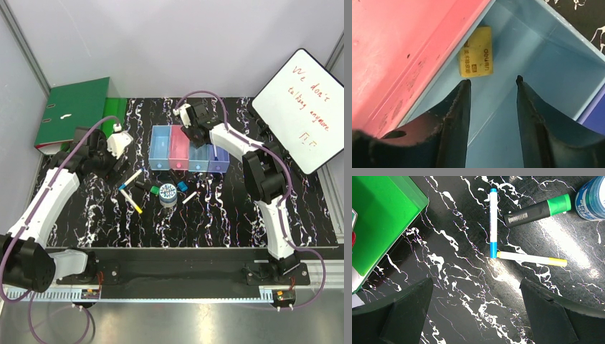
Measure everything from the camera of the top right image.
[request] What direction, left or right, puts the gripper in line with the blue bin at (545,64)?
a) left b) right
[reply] b
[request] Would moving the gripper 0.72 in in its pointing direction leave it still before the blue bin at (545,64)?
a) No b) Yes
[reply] b
